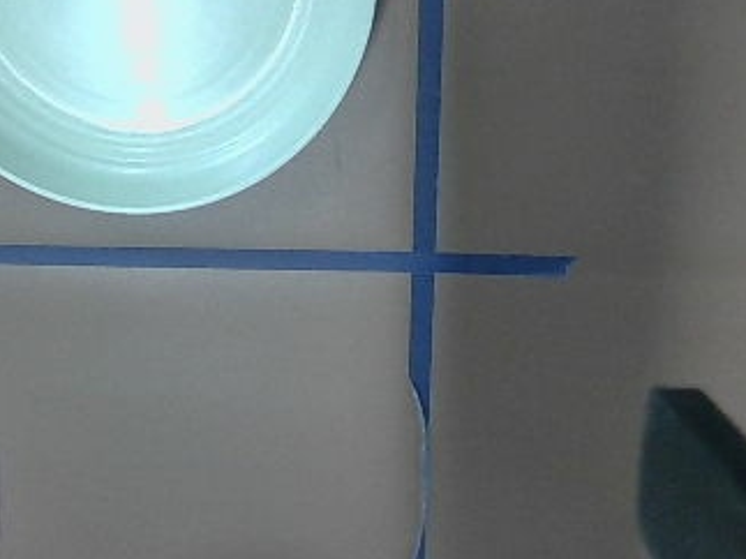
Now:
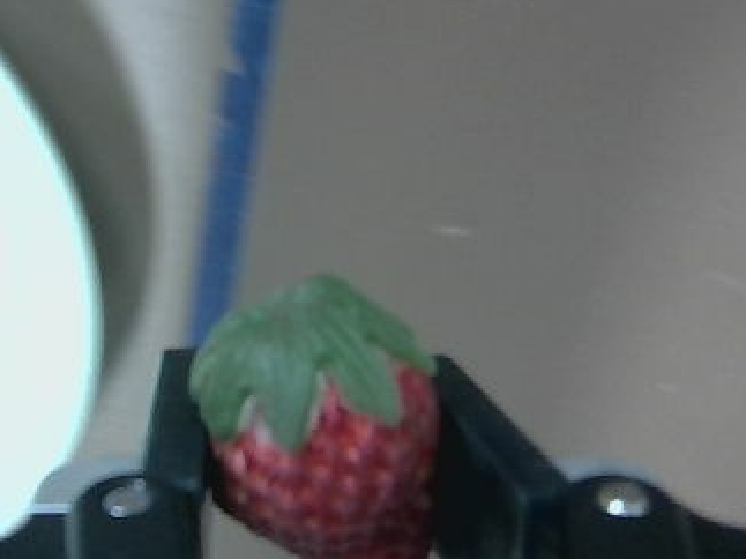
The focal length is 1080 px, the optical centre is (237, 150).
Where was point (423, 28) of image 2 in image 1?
out of view
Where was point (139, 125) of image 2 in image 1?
out of view
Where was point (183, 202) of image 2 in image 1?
out of view
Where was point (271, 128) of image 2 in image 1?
out of view
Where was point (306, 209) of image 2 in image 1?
out of view
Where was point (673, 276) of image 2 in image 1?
out of view
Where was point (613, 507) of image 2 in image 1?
on the gripper
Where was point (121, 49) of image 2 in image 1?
out of view
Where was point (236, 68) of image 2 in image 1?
out of view
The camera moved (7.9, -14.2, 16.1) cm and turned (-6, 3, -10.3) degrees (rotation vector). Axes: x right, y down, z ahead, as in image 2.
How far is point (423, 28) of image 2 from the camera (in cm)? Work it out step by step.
Match in image 1: out of view, so can't triangulate
Depth ≈ 21.9 cm
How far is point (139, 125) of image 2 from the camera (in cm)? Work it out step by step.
Match in image 1: out of view, so can't triangulate
Depth ≈ 23.7 cm
